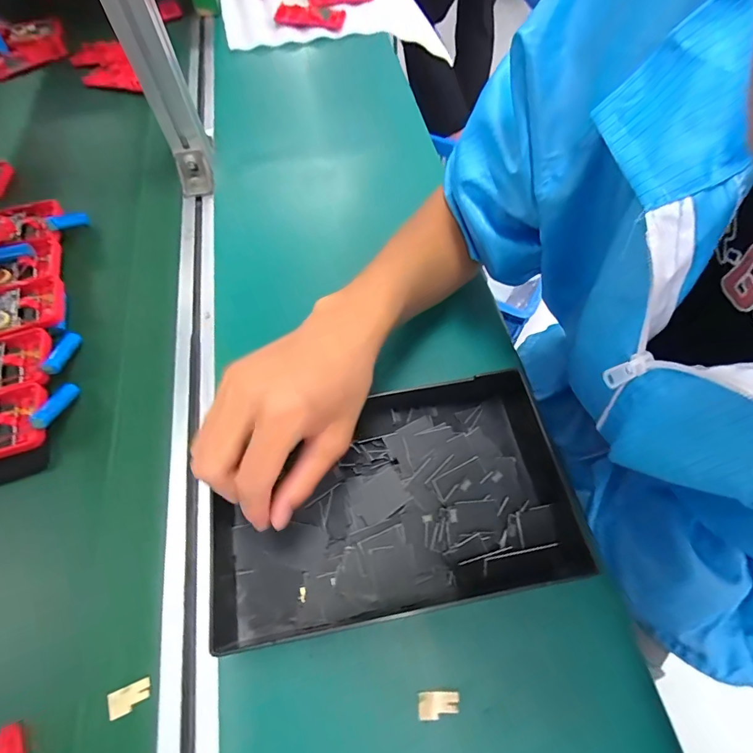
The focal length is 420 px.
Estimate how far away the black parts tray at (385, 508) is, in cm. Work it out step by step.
Edges: (213, 568), (570, 492)
Physical size ≈ 29.2 cm
Apparent size = √((570 - 213)² + (568 - 492)²) = 365 px
Distance = focal length · physical size / apparent size = 420 · 29.2 / 365 = 33.6 cm
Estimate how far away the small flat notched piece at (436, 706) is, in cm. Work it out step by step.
Edges: (417, 706), (459, 706)
Physical size ≈ 2.9 cm
Apparent size = 459 - 417 = 42 px
Distance = focal length · physical size / apparent size = 420 · 2.9 / 42 = 29.0 cm
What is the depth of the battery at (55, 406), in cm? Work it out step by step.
Edges: (34, 427), (77, 385)
Physical size ≈ 5.5 cm
Apparent size = √((77 - 34)² + (427 - 385)²) = 60 px
Distance = focal length · physical size / apparent size = 420 · 5.5 / 60 = 38.5 cm
